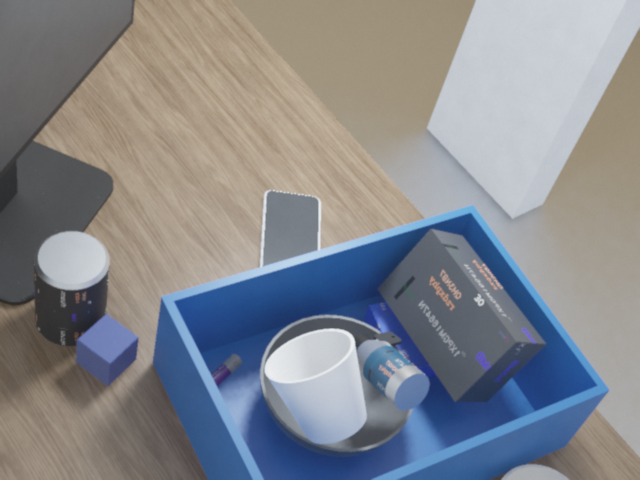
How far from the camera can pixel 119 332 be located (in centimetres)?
106.7

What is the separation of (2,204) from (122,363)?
0.25 m

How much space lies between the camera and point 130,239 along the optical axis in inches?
47.30

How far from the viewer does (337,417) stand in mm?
985

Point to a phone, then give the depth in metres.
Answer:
(289, 226), 1.251 metres

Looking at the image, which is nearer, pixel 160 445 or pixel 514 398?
pixel 160 445

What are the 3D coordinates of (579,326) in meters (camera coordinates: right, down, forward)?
(0.604, 0.201, 2.410)

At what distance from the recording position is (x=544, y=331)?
43.46 inches

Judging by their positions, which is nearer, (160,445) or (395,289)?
(160,445)

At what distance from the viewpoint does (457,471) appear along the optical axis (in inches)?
39.80

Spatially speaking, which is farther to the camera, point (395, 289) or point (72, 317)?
point (395, 289)

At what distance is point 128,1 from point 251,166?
25.2 centimetres

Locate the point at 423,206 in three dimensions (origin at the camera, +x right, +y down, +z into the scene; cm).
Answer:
(25.6, -8.3, 255.6)

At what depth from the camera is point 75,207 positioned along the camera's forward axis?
3.945ft

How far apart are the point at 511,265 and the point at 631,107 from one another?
200.2 cm

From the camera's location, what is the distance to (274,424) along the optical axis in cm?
108.1

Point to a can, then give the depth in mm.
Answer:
(70, 286), 1014 mm

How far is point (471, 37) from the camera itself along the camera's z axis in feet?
8.11

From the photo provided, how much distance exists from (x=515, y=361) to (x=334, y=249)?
221 mm
